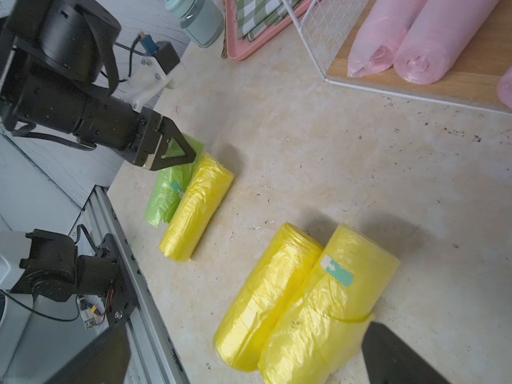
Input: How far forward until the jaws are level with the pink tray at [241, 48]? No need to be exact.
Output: About 17 in.
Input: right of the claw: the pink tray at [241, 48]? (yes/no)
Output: No.
